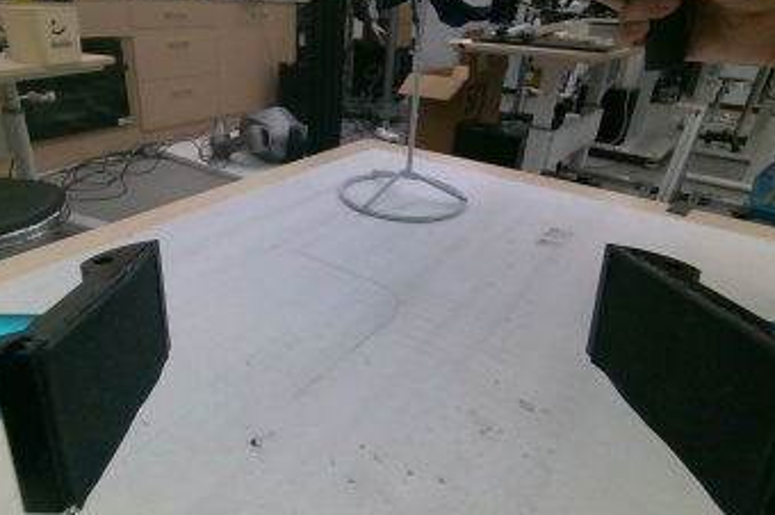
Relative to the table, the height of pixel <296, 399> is 0.0 inches.
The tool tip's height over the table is 5.4 inches.
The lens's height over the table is 7.6 inches.
